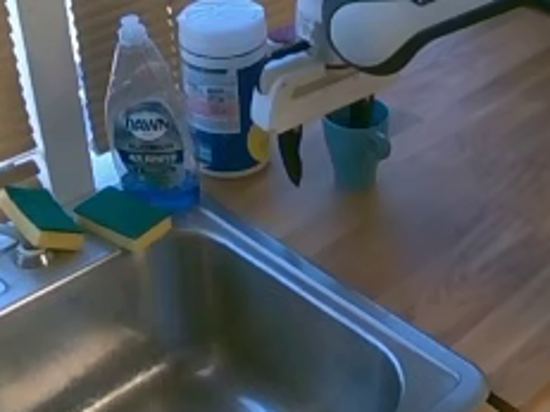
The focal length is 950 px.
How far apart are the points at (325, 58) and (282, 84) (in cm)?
5.5
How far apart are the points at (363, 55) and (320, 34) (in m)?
0.13
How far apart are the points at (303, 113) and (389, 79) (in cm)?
12.9
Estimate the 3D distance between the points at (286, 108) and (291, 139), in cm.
5.7
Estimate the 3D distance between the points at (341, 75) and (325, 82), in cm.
2.4
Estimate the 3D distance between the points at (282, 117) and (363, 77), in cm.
11.6
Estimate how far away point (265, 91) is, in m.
1.01
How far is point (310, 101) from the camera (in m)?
1.05
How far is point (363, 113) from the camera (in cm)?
113.0
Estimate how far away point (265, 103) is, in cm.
101.7
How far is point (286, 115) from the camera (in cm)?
103.2
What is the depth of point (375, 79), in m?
1.10
